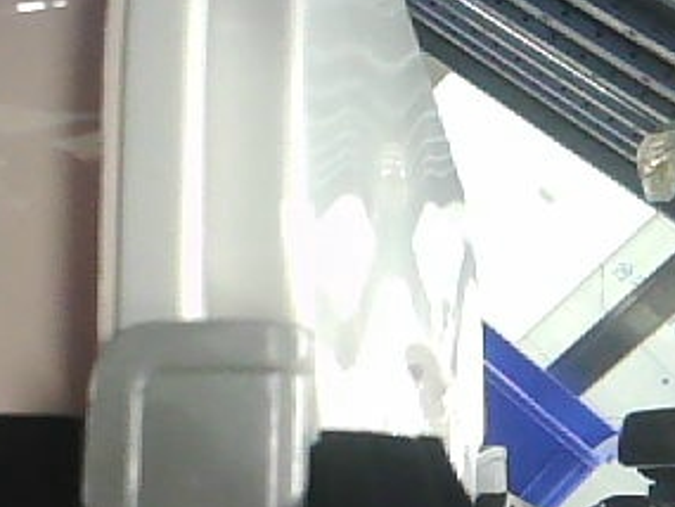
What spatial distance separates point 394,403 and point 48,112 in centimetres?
6.1

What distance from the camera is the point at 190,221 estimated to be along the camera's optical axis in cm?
10.5

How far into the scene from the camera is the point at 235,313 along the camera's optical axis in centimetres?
10.4

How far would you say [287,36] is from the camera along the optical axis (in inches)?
4.64

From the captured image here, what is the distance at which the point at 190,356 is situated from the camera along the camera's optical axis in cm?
9.6

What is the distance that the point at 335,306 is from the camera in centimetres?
12.9

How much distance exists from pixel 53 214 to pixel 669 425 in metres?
0.43

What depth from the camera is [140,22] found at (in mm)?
115

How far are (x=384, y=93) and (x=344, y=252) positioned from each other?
44 millimetres

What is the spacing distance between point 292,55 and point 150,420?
42 millimetres

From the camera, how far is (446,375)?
193mm

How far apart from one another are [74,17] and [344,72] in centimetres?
3.4

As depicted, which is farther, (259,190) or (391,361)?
(391,361)

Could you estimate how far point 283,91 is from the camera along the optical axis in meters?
0.12

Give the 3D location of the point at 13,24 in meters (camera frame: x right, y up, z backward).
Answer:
(-0.037, 0.026, -0.131)

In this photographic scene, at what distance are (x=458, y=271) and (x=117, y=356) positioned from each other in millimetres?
126

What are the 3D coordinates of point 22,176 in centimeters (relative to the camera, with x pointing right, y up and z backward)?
(-3.3, 0.8, -12.3)

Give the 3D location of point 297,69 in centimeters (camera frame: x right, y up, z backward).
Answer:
(-0.4, 1.8, -11.8)

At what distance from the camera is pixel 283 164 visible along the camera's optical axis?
111mm
